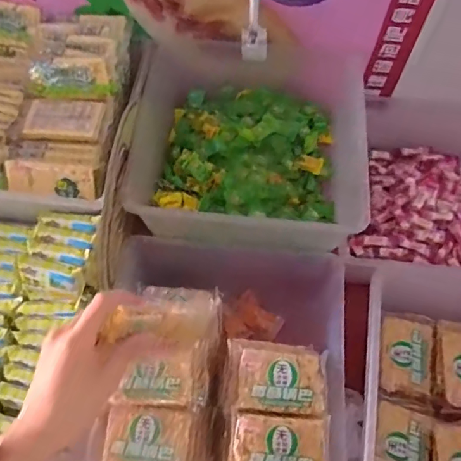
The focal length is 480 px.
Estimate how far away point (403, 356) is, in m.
0.64
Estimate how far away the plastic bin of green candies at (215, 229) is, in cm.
70.1
